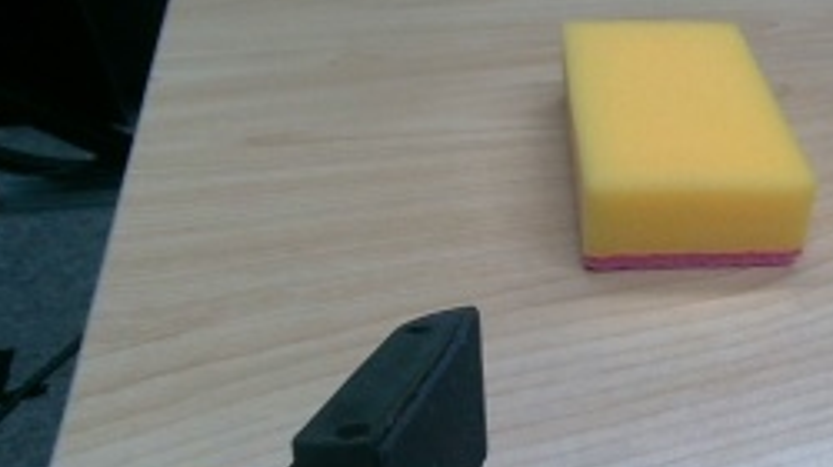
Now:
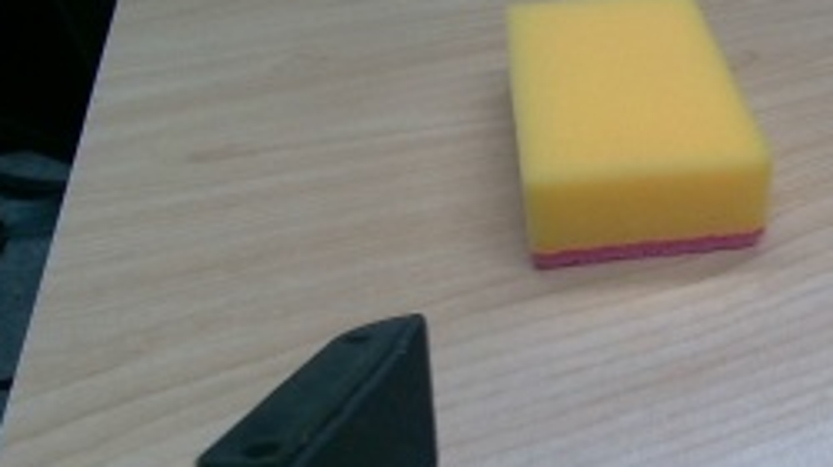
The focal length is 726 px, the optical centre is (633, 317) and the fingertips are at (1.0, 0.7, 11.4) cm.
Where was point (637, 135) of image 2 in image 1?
[692, 152]
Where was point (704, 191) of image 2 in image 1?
[752, 209]
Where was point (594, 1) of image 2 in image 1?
[647, 25]
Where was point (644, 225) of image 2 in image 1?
[692, 237]
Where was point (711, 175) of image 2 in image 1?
[760, 194]
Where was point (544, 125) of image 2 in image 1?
[602, 136]
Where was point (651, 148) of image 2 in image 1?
[705, 165]
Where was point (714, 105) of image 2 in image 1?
[762, 130]
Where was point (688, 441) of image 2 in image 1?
[731, 439]
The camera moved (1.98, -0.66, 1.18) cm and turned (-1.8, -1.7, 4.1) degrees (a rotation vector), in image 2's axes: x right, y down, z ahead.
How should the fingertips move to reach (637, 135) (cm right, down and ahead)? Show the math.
Match in image 1: (692, 152)
Lens distortion: small
Without the rotation = (692, 152) rotated by (1.8, 1.7, -4.1) degrees = (701, 123)
Parallax in x = 701 - 637 = 64 px
Pixels from centre = 701 - 633 = 68 px
Depth = (focal length * move right - pixels from centre * move ahead) / parallax = (726 * 1.98 - 68 * 1.18) / 64 = (1437.48 - 80.24) / 64 = 1357.24 / 64 = 21.2 cm
Right of the camera = (x - centre x) * depth / focal length = (637 - 633) * 21.2 / 726 = 0.1 cm
Down from the camera = (y - centre y) * depth / focal length = (135 - 317) * 21.2 / 726 = -5.3 cm
Offset = (right, down, depth) - fingertips = (0.1, -5.3, 21.2) - (1.0, 0.7, 11.4) = (-0.9, -6.0, 9.8) cm
Between the fingers? no
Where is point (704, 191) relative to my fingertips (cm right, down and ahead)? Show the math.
Match in image 1: (752, 209)
Lens distortion: small
Without the rotation = (752, 209) rotated by (1.8, 1.7, -4.1) degrees = (766, 176)
Parallax in x = 766 - 704 = 62 px
Pixels from centre = 766 - 633 = 133 px
Depth = (focal length * move right - pixels from centre * move ahead) / parallax = (726 * 1.98 - 133 * 1.18) / 62 = (1437.48 - 156.94) / 62 = 1280.54 / 62 = 20.7 cm
Right of the camera = (x - centre x) * depth / focal length = (704 - 633) * 20.7 / 726 = 2.0 cm
Down from the camera = (y - centre y) * depth / focal length = (191 - 317) * 20.7 / 726 = -3.6 cm
Offset = (right, down, depth) - fingertips = (2.0, -3.6, 20.7) - (1.0, 0.7, 11.4) = (1.0, -4.3, 9.3) cm
Between the fingers? no
